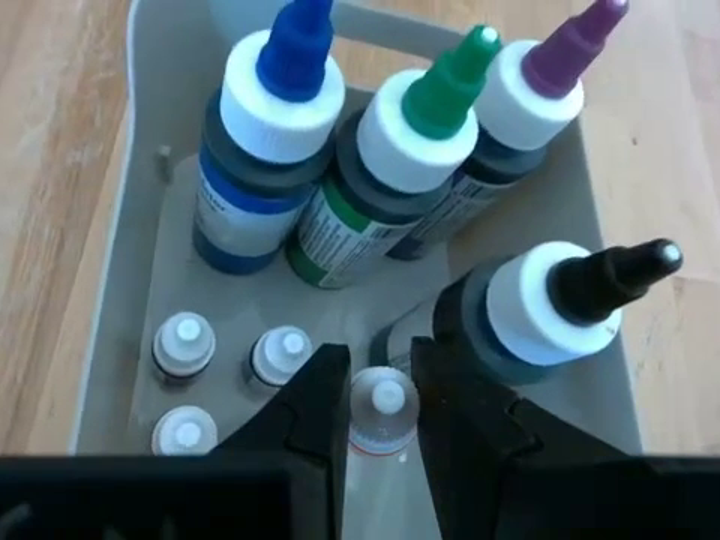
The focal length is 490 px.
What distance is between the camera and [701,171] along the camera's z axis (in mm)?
305

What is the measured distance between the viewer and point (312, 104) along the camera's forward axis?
0.107m

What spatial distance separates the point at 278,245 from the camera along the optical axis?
16.5 cm

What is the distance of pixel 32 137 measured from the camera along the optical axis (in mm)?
181

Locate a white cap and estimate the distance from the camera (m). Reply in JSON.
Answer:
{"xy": [384, 408], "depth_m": 0.090}

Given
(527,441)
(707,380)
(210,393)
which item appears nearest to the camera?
(527,441)

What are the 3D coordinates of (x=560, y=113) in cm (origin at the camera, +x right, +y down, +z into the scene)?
(5.3, -4.2, 13.1)

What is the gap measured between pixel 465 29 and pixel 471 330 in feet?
0.731

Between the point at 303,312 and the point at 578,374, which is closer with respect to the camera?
the point at 578,374

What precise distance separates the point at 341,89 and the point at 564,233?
0.088 m

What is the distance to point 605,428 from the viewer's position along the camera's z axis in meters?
0.132

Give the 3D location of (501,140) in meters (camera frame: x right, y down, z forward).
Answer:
(0.039, -0.036, 0.138)

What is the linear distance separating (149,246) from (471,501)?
0.460 ft

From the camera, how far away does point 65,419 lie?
153 millimetres

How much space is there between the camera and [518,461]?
58mm

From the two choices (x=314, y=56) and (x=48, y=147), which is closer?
(x=314, y=56)

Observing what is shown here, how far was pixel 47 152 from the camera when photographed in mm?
181

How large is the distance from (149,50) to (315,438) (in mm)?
121
